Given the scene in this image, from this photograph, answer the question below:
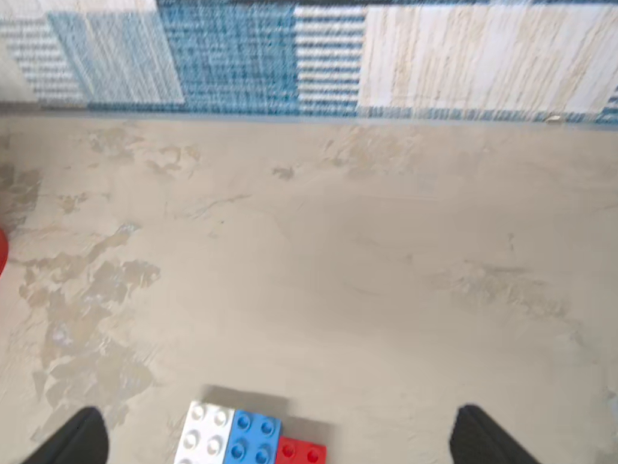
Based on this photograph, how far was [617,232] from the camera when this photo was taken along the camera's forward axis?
14.56 inches

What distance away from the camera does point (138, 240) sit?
38.1 cm

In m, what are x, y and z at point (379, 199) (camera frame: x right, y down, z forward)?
(0.066, -0.030, 0.395)

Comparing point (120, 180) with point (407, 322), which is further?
point (120, 180)

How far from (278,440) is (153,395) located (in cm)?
10.4

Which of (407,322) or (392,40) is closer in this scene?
(407,322)

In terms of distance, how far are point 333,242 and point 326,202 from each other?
43 mm

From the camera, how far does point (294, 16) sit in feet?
1.288

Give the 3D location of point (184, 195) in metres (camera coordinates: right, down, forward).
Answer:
(-0.129, -0.036, 0.407)

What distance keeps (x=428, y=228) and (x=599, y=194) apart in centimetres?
16.1

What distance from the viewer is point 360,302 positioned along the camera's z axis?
34.2 centimetres

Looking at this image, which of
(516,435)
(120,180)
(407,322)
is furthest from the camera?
(120,180)

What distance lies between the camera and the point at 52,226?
0.391m

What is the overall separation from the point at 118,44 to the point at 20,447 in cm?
37.1

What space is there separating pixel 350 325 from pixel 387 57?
10.29 inches

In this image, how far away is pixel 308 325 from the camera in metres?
0.333

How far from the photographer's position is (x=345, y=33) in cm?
40.4

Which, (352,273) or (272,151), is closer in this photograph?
(352,273)

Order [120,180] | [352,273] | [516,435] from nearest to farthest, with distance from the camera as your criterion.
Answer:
1. [516,435]
2. [352,273]
3. [120,180]

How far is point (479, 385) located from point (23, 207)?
45.1cm

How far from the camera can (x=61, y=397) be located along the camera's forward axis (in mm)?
307

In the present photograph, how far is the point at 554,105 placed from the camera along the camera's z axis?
0.448 metres

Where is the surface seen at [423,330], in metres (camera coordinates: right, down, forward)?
(0.087, 0.070, 0.328)
